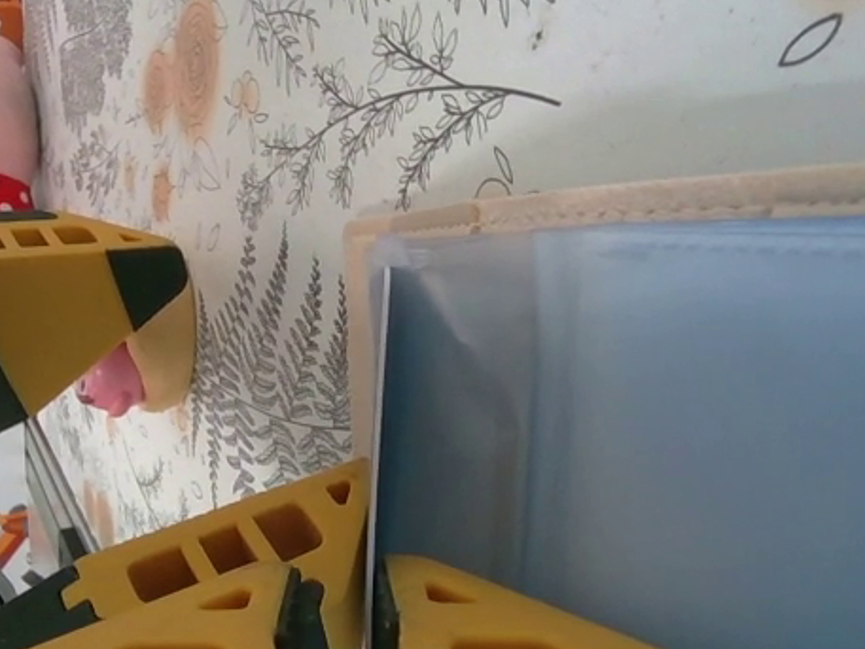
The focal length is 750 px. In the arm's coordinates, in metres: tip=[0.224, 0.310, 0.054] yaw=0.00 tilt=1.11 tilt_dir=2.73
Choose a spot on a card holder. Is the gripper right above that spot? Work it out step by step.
Card holder: pixel (672, 420)
Spot straight below the gripper: (569, 537)
Offset right in the picture ~ 0.017 m
Offset up in the picture ~ 0.021 m
Picture right, in the arm's axes = (cos(yaw), sin(yaw)) = (cos(0.00), sin(0.00)) = (1.000, 0.000)
Picture up, in the arm's axes = (-sin(yaw), cos(yaw)) = (0.000, 1.000)
Move = offset right * picture right + offset up * picture up = 0.017 * (1.000, 0.000) + 0.021 * (0.000, 1.000) = (0.017, 0.021) m
Goal = tip + move = (0.224, 0.310) + (0.017, 0.021) = (0.241, 0.331) m
Distance to move = sqrt(0.017**2 + 0.021**2) = 0.027 m
Lined up (within 0.02 m)? 0.027 >= 0.02, so no
